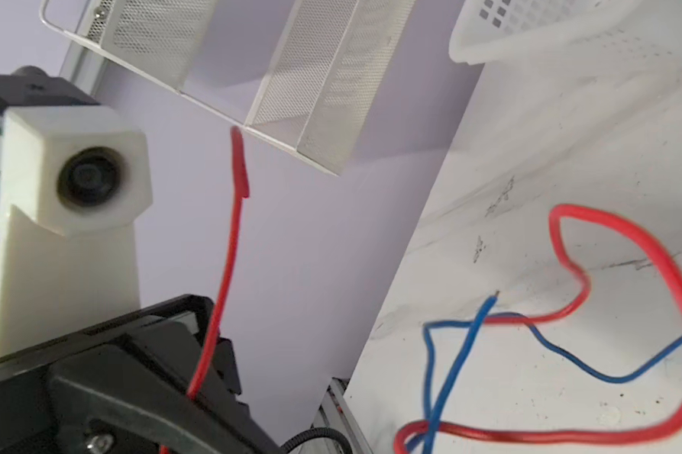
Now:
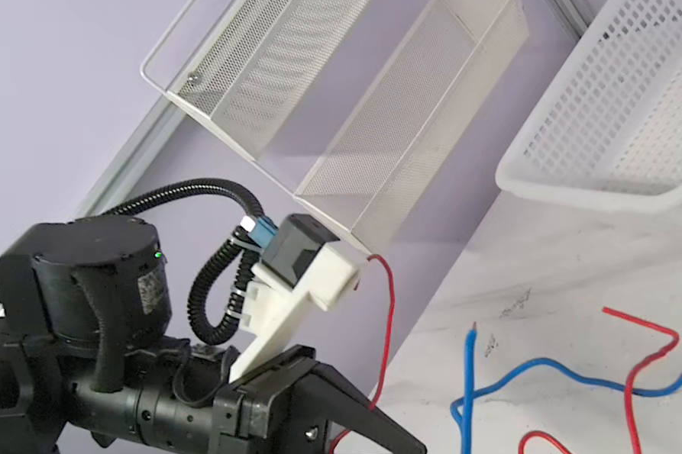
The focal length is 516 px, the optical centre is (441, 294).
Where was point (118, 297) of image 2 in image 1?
moved
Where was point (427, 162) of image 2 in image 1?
[372, 53]
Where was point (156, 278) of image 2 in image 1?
moved
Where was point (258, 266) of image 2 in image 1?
moved
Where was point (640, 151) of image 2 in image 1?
out of view
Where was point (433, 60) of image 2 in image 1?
out of view
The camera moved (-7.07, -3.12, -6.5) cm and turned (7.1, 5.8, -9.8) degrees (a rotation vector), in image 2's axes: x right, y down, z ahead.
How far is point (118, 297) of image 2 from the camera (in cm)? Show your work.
Match in image 1: it moved, so can't triangulate
Depth ~ 25.7 cm
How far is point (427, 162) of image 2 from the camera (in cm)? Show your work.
Match in image 1: (372, 53)
Lens distortion: small, but non-square pixels can throw off triangulation
Depth ~ 59.5 cm
